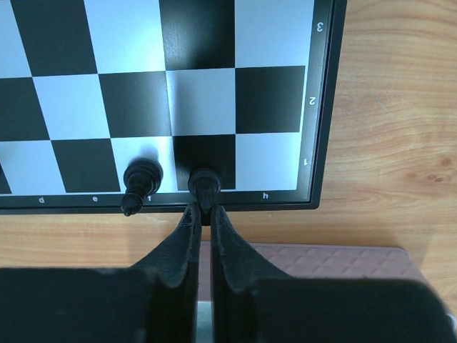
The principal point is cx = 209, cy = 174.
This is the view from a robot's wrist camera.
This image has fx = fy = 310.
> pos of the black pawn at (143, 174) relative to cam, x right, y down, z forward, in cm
(-3.4, 0.0, 15.9)
